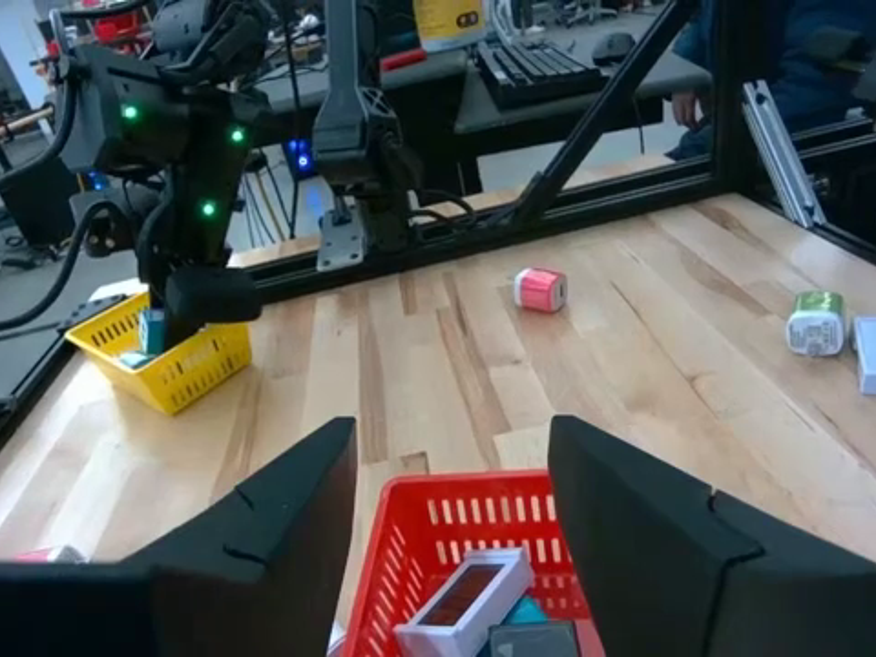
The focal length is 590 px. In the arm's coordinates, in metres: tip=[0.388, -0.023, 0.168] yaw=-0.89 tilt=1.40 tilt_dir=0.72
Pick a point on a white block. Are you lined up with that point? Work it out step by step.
White block: pixel (464, 603)
Where the gripper would land if lowered vertically: below the image
Error right in the image ≈ -0.019 m
Error up in the image ≈ 0.073 m
Image right, in the arm's axes = (cos(yaw), sin(yaw)) = (cos(-0.89), sin(-0.89)) = (0.629, -0.777)
Image up, in the arm's axes = (-sin(yaw), cos(yaw)) = (0.777, 0.629)
Move = error right × image right + error up × image up = -0.019 × (0.629, -0.777) + 0.073 × (0.777, 0.629) = (0.045, 0.061) m
Goal = tip + move = (0.388, -0.023) + (0.045, 0.061) = (0.433, 0.038) m
Distance to move = √(0.045² + 0.061²) = 0.076 m
Lined up (within 0.02 m)? 0.076 ≥ 0.02, so no
